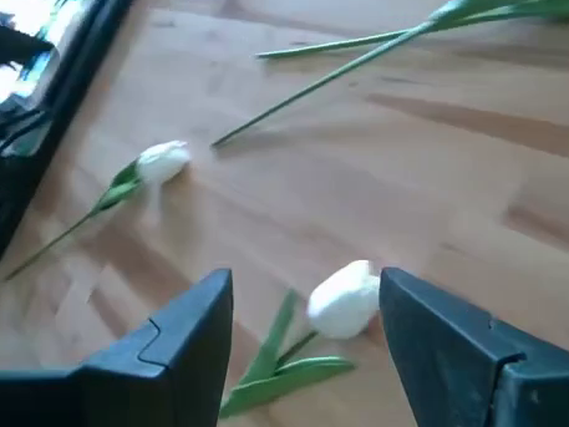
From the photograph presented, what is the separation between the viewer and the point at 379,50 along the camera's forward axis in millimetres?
285

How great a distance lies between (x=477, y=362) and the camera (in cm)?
6.5

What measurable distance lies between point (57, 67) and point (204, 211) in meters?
0.379

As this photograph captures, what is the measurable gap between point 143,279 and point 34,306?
0.630 feet

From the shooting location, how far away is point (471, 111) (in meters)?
0.237

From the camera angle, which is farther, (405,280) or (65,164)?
(65,164)

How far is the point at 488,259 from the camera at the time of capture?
211 millimetres

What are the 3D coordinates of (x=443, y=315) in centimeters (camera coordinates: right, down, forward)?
(3.0, 1.9, 7.6)

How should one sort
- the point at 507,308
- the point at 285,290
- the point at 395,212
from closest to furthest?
the point at 507,308
the point at 395,212
the point at 285,290

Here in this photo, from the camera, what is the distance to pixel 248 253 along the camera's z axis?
0.301 metres

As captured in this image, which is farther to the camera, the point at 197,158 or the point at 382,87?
the point at 197,158

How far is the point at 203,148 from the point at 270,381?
0.680 feet

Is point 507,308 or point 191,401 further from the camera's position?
point 507,308

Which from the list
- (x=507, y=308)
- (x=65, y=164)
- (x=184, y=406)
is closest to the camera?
(x=184, y=406)

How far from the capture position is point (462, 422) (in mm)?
69

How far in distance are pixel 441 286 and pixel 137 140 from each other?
1.112ft

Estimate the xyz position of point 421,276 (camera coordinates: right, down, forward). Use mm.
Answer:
(76, 36, 227)

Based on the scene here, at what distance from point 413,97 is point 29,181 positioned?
0.497m

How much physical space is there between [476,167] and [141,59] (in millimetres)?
400

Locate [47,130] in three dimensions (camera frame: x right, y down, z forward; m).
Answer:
(-0.308, -0.108, 0.518)

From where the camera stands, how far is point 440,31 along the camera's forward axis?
0.862ft

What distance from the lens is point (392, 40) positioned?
27.8 cm

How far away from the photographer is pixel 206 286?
89mm
